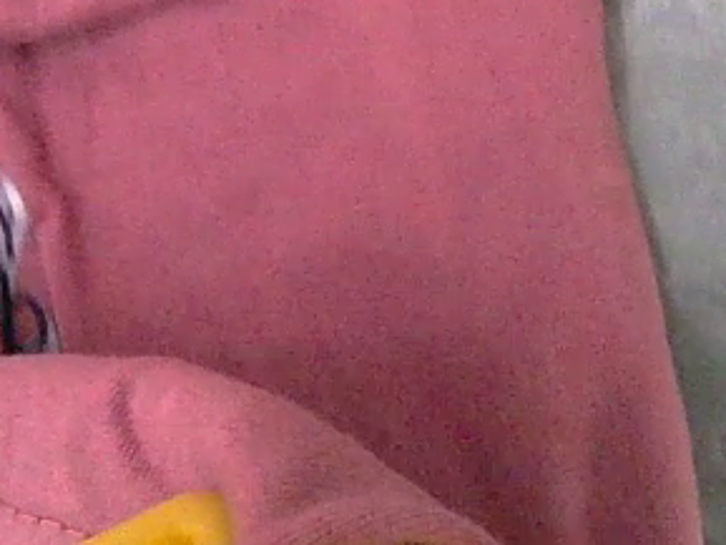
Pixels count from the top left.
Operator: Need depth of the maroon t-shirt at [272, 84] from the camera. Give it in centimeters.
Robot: The maroon t-shirt at [272, 84] sits about 17.0 centimeters away.
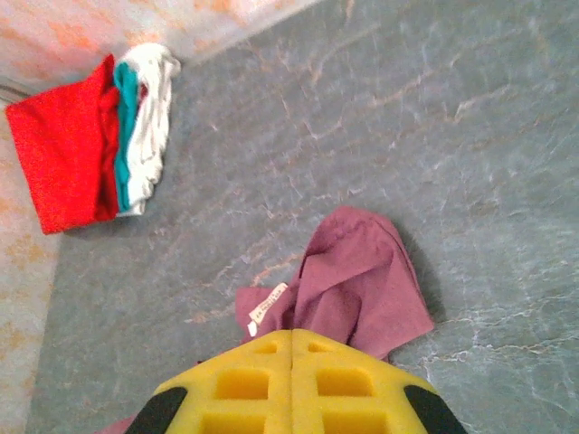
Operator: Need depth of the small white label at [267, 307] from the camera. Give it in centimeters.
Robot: The small white label at [267, 307] sits about 28.4 centimeters away.
